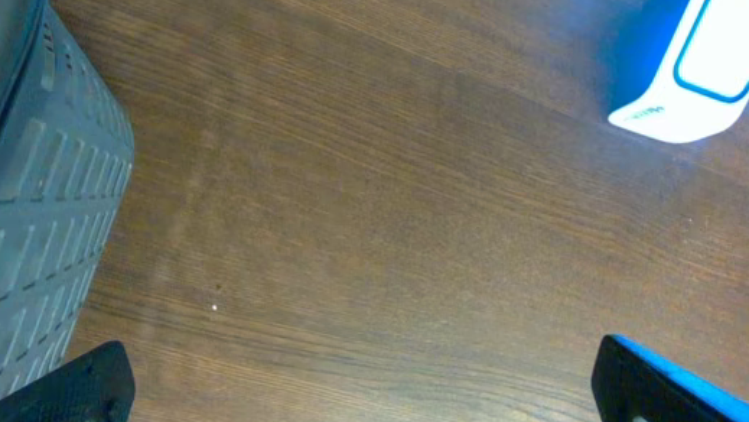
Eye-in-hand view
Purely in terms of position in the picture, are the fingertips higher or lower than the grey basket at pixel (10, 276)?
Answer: lower
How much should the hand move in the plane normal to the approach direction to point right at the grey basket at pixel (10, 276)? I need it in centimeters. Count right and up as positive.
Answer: [-12.7, -2.5]
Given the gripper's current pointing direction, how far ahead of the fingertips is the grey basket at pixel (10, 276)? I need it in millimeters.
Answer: 66
